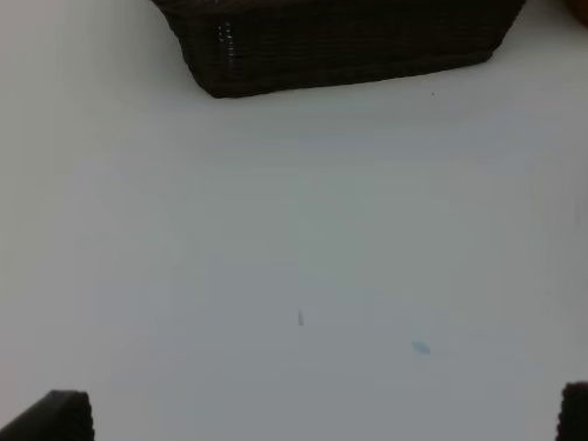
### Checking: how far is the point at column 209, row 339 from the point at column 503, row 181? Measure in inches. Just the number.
10.1

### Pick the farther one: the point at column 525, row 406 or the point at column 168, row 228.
point at column 168, row 228

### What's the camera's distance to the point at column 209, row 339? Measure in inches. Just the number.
17.6

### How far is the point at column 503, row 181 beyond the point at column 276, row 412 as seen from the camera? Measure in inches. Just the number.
5.1

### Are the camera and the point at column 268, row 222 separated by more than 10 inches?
Yes.

